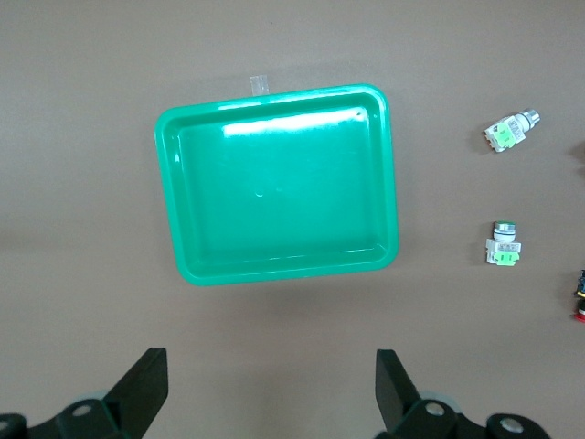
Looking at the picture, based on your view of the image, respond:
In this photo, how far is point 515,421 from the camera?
0.096 m

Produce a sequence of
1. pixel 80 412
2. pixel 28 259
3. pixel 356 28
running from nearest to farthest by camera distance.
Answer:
pixel 80 412 → pixel 356 28 → pixel 28 259

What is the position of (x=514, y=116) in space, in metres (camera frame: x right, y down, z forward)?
(0.299, -0.146, 0.479)

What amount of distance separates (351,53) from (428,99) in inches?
5.01

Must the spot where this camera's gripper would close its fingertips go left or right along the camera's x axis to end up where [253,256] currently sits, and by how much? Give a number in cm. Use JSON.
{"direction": "left", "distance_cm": 5.5}

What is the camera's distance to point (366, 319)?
0.565m

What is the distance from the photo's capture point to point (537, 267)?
53.9 cm

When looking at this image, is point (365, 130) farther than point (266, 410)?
No

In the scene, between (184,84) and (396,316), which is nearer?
(184,84)

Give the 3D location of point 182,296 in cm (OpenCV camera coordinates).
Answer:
(-18.3, 11.9, 57.3)

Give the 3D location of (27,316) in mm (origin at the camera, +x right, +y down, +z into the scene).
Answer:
(-451, 158, 592)

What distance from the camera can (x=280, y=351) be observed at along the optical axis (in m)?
0.582

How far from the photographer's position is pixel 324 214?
1.765ft

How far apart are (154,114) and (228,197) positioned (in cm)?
16.3

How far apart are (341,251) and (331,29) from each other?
319 mm

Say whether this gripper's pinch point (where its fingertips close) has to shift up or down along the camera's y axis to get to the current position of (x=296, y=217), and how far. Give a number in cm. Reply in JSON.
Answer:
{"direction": "up", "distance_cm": 7.2}

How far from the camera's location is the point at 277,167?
529mm

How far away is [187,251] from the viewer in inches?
21.12

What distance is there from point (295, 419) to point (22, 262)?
52.5 centimetres

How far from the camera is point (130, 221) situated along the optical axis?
1.822 feet

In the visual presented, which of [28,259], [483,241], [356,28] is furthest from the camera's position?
[28,259]

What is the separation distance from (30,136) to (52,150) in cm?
3.8

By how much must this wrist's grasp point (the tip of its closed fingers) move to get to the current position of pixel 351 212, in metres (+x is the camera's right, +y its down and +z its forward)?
(0.095, -0.079, 0.371)

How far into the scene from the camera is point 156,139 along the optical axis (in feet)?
1.637

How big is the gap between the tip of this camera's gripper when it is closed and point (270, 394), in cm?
48.9

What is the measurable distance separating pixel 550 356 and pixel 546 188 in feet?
0.887
